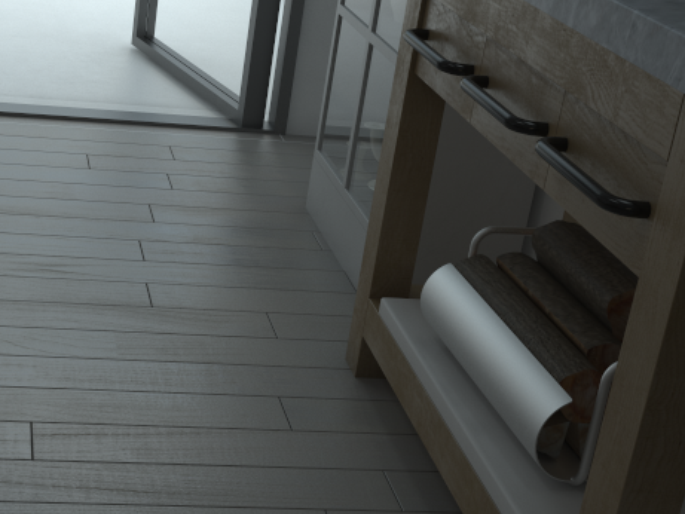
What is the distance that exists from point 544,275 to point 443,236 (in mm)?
781

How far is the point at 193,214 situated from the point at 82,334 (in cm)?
83

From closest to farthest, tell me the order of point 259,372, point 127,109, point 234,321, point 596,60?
point 596,60, point 259,372, point 234,321, point 127,109

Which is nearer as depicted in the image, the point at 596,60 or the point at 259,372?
the point at 596,60

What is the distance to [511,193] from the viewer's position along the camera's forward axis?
3.11 metres

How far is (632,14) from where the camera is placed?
1.71 meters

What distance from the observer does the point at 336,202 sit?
11.2 ft

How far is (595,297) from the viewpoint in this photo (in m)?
2.21

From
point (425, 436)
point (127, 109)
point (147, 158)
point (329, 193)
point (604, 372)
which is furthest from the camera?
point (127, 109)

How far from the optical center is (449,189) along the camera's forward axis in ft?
10.1

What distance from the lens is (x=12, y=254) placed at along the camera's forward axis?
10.1ft

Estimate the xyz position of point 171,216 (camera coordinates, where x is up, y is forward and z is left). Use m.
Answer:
(0.11, 3.48, 0.45)

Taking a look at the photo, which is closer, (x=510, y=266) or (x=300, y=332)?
(x=510, y=266)

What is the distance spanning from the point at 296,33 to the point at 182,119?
18.3 inches

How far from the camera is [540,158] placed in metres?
1.98

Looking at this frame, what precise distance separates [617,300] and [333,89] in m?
16.1

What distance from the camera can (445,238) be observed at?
10.2 ft

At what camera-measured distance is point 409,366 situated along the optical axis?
96.7 inches

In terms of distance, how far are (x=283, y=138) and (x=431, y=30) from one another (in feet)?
6.11

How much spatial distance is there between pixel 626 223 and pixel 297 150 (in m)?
2.53

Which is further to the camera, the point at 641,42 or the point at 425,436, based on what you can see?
the point at 425,436

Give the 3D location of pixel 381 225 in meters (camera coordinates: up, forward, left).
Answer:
(0.06, 2.66, -0.08)

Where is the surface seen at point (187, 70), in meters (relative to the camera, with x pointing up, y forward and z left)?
(0.67, 4.70, 0.55)
